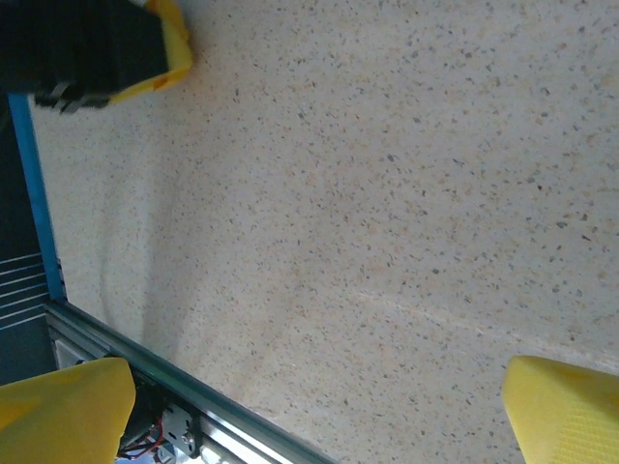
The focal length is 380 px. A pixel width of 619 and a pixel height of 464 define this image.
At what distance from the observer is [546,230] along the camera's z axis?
0.628ft

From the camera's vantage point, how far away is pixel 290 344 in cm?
32.0

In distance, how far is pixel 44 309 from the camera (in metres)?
0.667

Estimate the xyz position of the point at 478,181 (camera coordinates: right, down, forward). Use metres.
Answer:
(0.091, -0.030, 0.205)

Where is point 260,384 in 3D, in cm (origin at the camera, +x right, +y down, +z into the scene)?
(-4.7, 14.0, 35.5)

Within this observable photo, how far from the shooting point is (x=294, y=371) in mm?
325

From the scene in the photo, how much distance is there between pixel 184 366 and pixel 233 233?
0.199 metres

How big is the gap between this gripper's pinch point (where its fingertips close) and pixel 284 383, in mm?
262

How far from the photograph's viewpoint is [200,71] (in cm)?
30.7

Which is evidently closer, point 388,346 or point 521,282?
point 521,282

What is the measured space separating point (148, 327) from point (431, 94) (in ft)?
1.343

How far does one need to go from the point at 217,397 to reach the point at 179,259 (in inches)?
6.16

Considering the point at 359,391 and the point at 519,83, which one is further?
the point at 359,391

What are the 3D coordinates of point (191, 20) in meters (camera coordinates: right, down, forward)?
(-0.096, -0.173, 0.301)

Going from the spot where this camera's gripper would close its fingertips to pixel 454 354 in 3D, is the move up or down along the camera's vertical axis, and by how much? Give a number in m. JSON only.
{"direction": "down", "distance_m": 0.040}

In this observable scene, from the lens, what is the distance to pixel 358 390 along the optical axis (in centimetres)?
28.8

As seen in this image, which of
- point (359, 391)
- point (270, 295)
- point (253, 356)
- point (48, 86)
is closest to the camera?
point (48, 86)

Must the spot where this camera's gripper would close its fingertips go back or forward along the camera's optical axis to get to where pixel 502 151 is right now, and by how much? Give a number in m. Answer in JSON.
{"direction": "forward", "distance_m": 0.102}

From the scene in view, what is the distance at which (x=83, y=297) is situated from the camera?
554 millimetres

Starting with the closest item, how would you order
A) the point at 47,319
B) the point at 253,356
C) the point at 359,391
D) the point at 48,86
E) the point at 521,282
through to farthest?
the point at 521,282, the point at 48,86, the point at 359,391, the point at 253,356, the point at 47,319

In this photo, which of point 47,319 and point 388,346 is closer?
point 388,346

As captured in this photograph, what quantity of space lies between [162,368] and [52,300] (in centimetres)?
34.6

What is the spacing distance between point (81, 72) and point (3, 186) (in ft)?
1.612

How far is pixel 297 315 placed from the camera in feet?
1.010

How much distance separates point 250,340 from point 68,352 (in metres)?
0.483

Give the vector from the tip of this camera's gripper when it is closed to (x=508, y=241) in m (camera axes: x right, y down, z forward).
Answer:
(0.105, -0.032, 0.110)

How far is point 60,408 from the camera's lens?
6.9 centimetres
